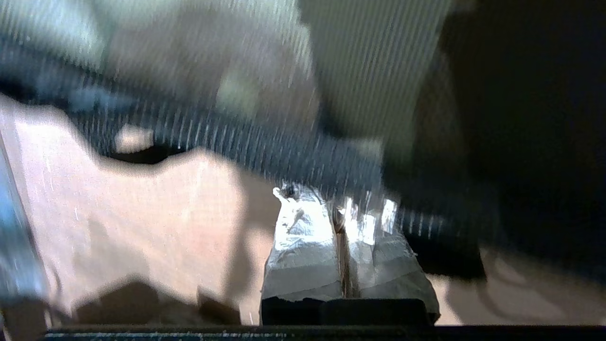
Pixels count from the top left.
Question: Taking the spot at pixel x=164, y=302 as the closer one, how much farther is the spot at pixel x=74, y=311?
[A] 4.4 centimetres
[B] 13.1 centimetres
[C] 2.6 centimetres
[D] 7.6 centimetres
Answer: D

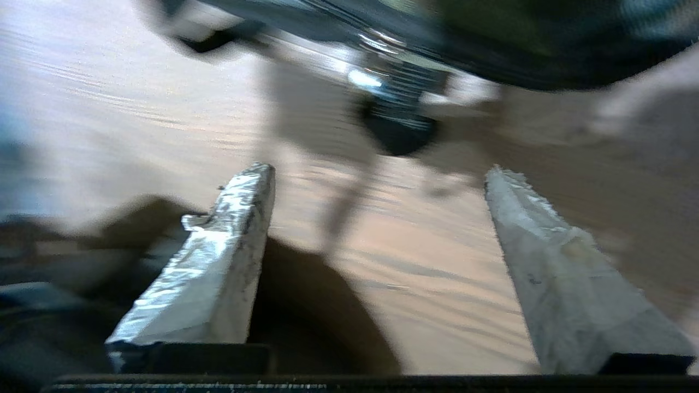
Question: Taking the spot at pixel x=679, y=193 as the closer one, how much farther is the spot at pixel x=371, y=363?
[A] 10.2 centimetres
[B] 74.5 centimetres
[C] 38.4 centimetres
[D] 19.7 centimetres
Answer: D

